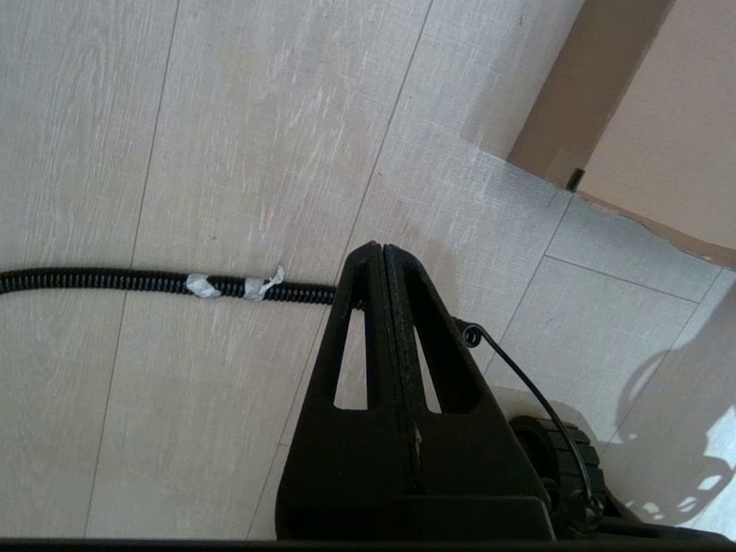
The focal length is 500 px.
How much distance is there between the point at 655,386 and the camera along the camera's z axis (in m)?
0.612

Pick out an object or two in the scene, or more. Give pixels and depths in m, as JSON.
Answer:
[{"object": "shoebox", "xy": [690, 115], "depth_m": 0.489}]

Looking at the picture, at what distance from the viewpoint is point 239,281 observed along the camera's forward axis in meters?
0.496

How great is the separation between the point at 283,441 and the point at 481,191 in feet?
1.182

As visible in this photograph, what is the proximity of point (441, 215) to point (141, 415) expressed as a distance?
407 millimetres

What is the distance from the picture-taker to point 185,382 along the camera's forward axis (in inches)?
21.68

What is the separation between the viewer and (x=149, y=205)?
473 millimetres

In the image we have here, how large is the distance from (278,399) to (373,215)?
239 mm

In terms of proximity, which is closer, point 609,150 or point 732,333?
point 609,150

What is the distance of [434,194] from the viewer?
1.632 ft

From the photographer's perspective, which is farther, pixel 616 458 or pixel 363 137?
pixel 616 458

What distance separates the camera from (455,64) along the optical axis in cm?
45.5

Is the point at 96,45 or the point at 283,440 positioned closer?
the point at 96,45

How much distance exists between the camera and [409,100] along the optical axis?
1.517 feet

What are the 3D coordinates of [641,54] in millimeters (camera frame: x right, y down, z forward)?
(184, -150, 350)

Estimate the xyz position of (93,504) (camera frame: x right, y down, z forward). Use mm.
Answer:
(-349, 291, 608)

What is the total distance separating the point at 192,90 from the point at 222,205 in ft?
0.348

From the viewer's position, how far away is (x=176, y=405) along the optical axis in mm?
561
